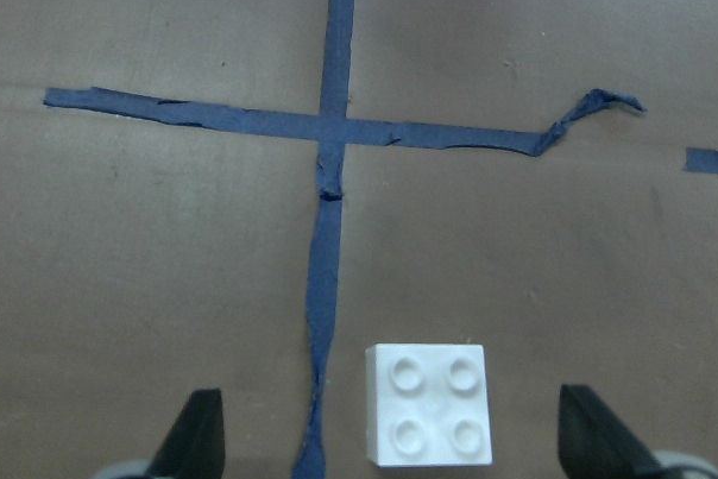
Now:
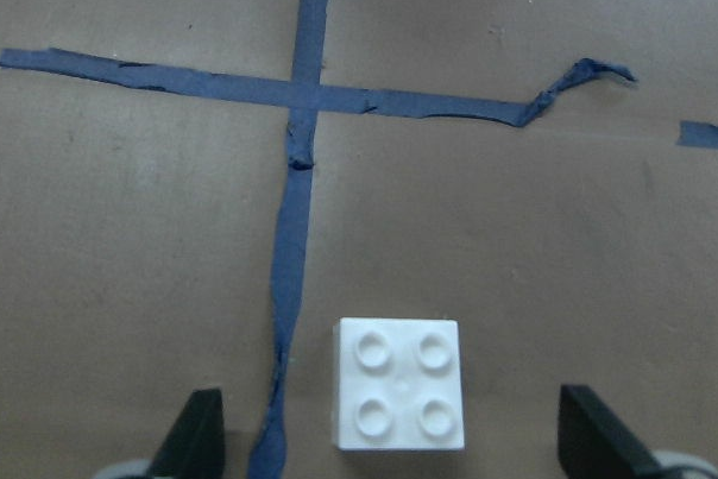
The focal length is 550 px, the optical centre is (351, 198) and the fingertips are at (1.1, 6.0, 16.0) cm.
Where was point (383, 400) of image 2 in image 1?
[417, 420]
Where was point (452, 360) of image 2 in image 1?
[479, 382]
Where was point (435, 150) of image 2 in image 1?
[456, 179]
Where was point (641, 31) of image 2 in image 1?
[648, 61]
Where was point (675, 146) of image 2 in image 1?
[682, 172]
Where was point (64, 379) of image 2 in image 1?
[118, 402]
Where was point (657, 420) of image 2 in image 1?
[667, 431]
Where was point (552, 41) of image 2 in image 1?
[564, 72]
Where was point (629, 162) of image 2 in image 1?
[639, 188]
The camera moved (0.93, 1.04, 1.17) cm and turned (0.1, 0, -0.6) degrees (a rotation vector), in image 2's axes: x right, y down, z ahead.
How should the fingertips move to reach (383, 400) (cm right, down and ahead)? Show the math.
Match in image 1: (417, 420)
Lens distortion: small
Corrected for the turn = (417, 420) rotated by (-0.1, 0, 0.6) degrees = (415, 422)
Parallax in x = 415 - 383 = 32 px
Pixels from centre = 415 - 351 = 64 px
Depth = (focal length · move right - pixels from centre · move ahead) / parallax = (550 · 0.93 - 64 · 1.17) / 32 = (511.5 - 74.88) / 32 = 436.62 / 32 = 13.6 cm
Right of the camera = (x - centre x) · depth / focal length = (383 - 351) · 13.6 / 550 = 0.8 cm
Down from the camera = (y - centre y) · depth / focal length = (400 - 198) · 13.6 / 550 = 5.0 cm
From the fingertips = (right, down, depth) - fingertips = (0.8, 5.0, 13.6) - (1.1, 6.0, 16.0) = (-0.3, -1.0, -2.4) cm
Between the fingers? maybe
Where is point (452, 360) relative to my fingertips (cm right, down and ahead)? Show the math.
Match in image 1: (479, 382)
Lens distortion: small
Corrected for the turn = (479, 382) rotated by (-0.1, 0, 0.6) degrees = (477, 384)
Parallax in x = 477 - 452 = 25 px
Pixels from centre = 477 - 351 = 126 px
Depth = (focal length · move right - pixels from centre · move ahead) / parallax = (550 · 0.93 - 126 · 1.17) / 25 = (511.5 - 147.42) / 25 = 364.08 / 25 = 14.6 cm
Right of the camera = (x - centre x) · depth / focal length = (452 - 351) · 14.6 / 550 = 2.7 cm
Down from the camera = (y - centre y) · depth / focal length = (360 - 198) · 14.6 / 550 = 4.3 cm
From the fingertips = (right, down, depth) - fingertips = (2.7, 4.3, 14.6) - (1.1, 6.0, 16.0) = (1.6, -1.7, -1.4) cm
Between the fingers? maybe
